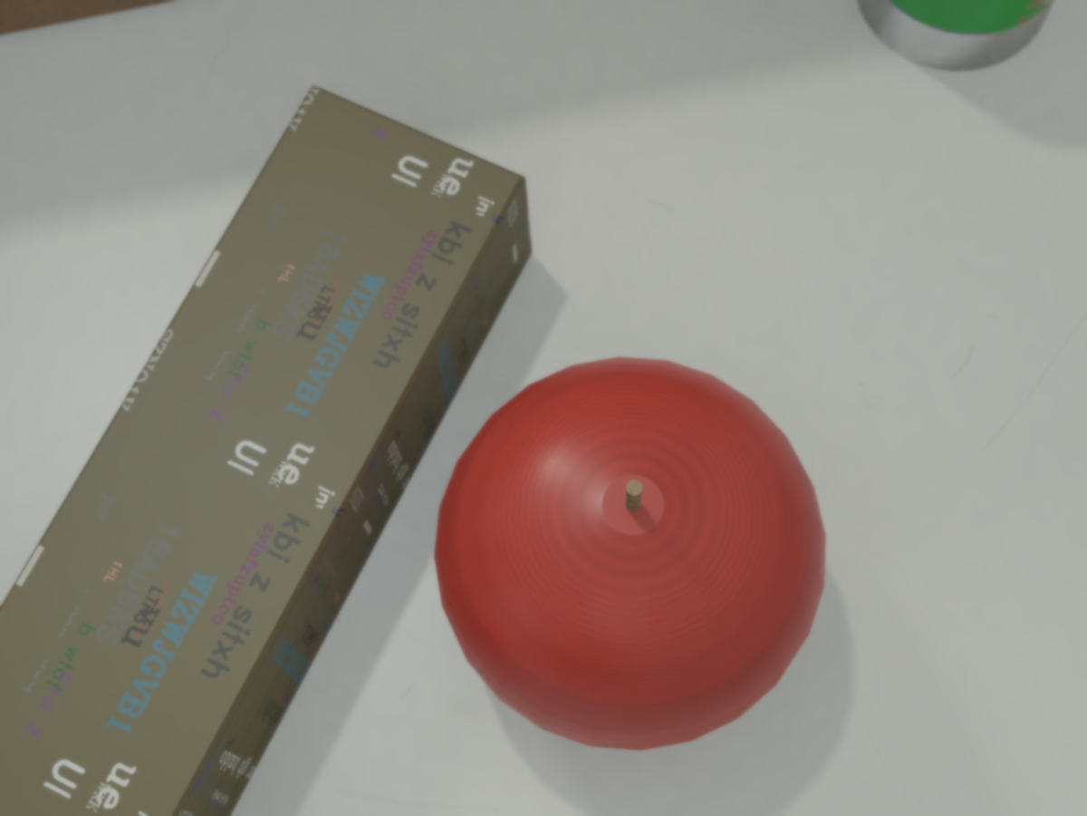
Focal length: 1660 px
Prompt: Camera-to-point (646, 65) range?
Response: 14.2 in.

Prompt: Camera-to-point (380, 455) range?
Response: 11.8 in.

Prompt: Camera-to-point (601, 600) range?
Response: 10.3 in.

Prompt: Camera-to-point (354, 287) range?
Response: 12.0 in.

Prompt: Camera-to-point (310, 665) range?
Response: 12.6 in.

Prompt: Camera-to-point (614, 347) range?
Response: 13.4 in.

Prompt: How much is the distance from point (104, 316) to point (310, 665)?
Response: 3.4 in.

Prompt: Camera-to-point (104, 316) range?
Response: 13.6 in.

